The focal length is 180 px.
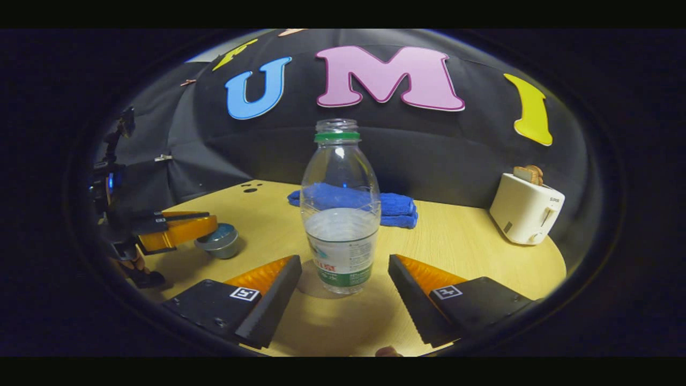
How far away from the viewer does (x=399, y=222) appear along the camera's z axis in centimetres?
35.0

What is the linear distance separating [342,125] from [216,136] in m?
0.772

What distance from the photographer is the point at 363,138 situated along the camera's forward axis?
424 millimetres

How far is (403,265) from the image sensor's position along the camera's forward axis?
0.126m

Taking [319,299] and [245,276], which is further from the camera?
[319,299]

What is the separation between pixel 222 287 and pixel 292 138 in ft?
1.655

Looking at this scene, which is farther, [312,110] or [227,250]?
[312,110]

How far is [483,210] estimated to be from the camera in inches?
15.61

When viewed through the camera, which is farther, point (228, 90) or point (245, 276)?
point (228, 90)

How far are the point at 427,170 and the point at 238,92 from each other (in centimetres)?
69.3

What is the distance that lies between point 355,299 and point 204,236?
0.246 meters

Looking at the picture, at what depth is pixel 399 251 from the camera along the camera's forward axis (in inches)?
10.60

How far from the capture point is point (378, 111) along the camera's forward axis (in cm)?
36.6

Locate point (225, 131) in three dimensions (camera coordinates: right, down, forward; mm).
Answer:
(-497, -315, 527)

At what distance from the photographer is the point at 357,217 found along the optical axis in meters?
0.128

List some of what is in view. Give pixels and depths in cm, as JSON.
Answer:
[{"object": "bottle", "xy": [341, 215], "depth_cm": 12.5}]

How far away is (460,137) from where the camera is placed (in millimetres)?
328

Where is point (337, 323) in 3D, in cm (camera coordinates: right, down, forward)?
(-0.8, 15.6, 13.7)
